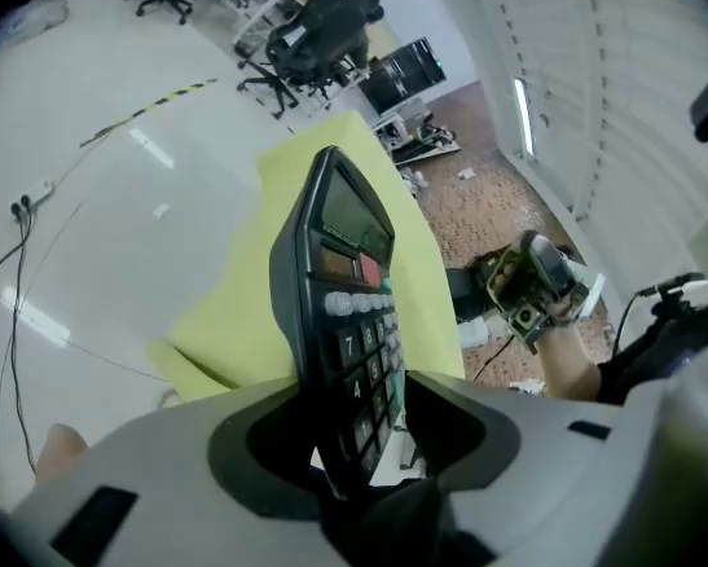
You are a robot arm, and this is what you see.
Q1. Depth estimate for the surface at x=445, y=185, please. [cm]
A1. 351.1 cm

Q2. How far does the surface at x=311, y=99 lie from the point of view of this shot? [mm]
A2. 1771 mm

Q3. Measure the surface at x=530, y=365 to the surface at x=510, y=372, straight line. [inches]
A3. 9.3 in

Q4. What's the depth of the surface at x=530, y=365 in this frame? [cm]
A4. 167.7 cm

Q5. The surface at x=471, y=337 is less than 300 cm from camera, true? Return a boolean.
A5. true

